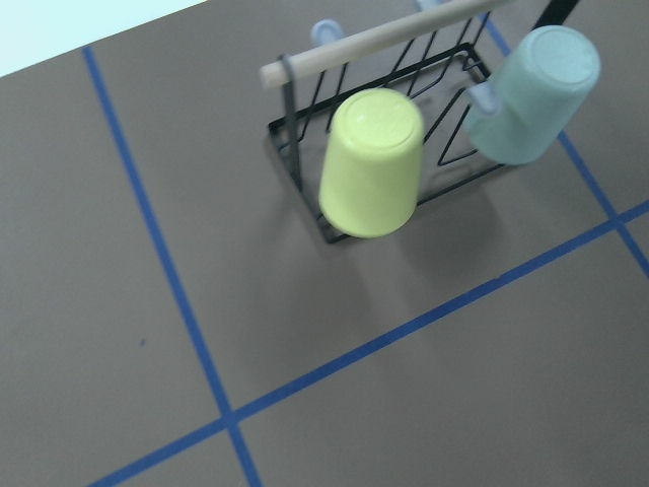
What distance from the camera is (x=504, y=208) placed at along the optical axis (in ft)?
1.491

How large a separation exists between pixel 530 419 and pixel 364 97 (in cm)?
30.7

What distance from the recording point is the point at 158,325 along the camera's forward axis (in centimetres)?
41.6

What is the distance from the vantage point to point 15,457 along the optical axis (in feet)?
1.265

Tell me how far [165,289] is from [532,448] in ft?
1.143

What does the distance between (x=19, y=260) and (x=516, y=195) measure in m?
0.470

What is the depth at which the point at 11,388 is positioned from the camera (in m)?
0.399

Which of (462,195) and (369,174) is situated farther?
(462,195)

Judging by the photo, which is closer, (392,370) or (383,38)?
(383,38)

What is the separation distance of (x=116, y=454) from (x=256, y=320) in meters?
0.157

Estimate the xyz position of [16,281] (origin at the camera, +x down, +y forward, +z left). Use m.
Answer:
(0.032, 0.422, 0.277)

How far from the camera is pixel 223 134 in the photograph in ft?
1.527

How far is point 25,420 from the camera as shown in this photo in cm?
39.3

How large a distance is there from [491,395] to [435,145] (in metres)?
0.240

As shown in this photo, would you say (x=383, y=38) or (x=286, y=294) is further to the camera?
(x=286, y=294)

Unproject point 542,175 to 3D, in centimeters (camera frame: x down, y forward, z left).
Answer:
(-7.0, 46.4, -21.5)

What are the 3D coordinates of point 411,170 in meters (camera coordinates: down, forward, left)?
(-0.048, 0.303, -0.056)

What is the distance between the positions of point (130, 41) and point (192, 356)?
13.13 inches

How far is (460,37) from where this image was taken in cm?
46.0

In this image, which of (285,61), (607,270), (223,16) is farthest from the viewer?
(223,16)

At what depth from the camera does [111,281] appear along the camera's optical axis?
1.395 feet

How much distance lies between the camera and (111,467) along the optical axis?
1.267 feet

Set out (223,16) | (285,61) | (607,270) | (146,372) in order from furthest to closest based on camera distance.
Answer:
(223,16)
(607,270)
(146,372)
(285,61)
